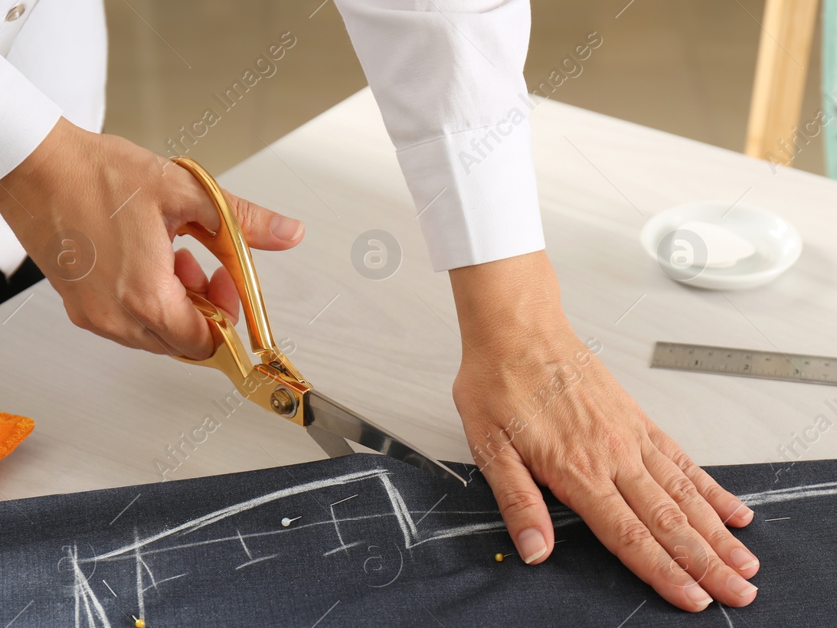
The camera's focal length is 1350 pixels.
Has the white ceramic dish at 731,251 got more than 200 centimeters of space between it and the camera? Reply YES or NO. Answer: NO
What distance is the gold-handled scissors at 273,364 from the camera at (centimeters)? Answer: Approx. 68.3 centimeters
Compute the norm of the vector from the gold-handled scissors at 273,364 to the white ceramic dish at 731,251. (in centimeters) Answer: Approx. 31.5 centimeters
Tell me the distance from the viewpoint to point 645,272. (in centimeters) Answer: Approx. 85.5 centimeters
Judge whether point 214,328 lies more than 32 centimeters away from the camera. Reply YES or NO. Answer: YES
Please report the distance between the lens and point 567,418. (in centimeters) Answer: Approx. 71.1 centimeters
